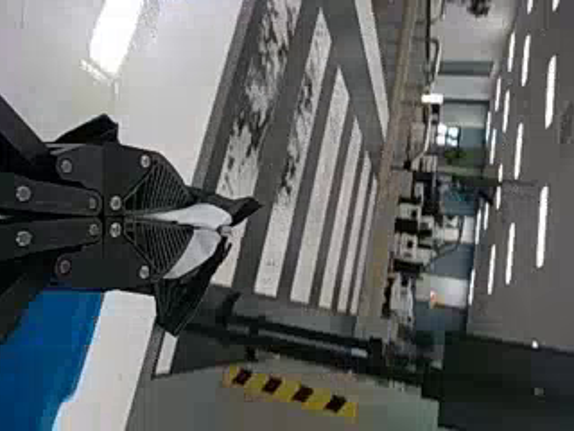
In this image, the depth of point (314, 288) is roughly 3.90 meters.
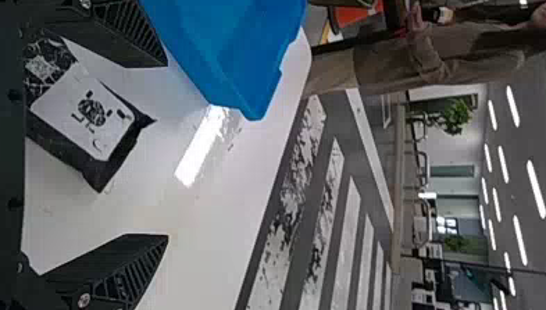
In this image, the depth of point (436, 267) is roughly 8.08 meters.
